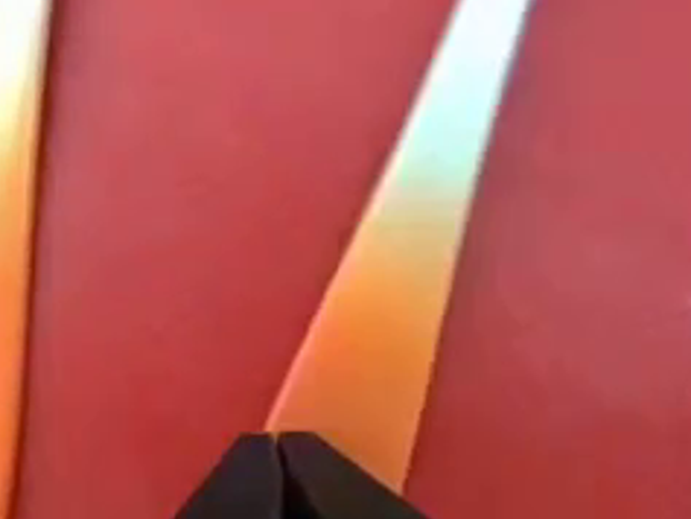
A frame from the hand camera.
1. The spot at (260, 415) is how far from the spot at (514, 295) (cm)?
3.2 cm.
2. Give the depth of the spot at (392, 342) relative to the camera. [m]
0.111 m.
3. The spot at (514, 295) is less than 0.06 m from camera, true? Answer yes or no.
No.
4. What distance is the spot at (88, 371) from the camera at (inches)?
4.3 in.
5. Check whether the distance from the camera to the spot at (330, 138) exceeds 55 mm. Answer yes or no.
Yes.
